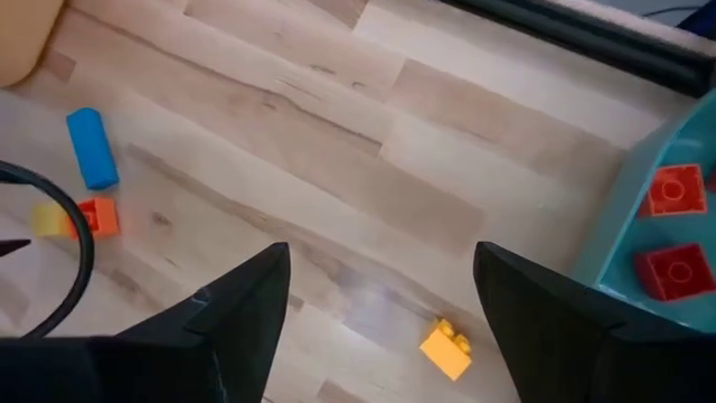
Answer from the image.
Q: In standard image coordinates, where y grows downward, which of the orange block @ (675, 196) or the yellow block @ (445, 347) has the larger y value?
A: the yellow block
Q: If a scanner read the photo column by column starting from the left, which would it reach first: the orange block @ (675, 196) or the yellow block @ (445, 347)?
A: the yellow block
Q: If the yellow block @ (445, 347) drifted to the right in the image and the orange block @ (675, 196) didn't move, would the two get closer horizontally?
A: yes
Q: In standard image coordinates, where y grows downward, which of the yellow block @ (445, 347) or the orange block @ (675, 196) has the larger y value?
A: the yellow block
